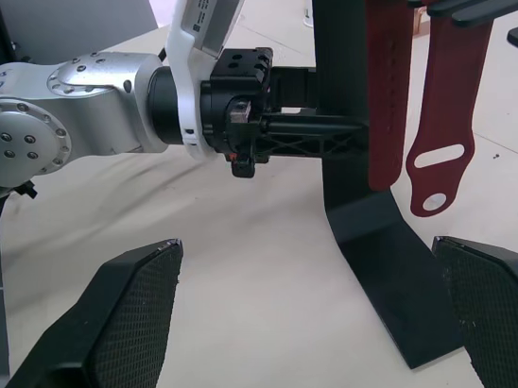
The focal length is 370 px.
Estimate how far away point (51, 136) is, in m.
0.215
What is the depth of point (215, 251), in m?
0.269
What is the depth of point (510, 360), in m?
0.070
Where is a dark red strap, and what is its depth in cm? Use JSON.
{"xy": [390, 43], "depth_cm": 14.2}
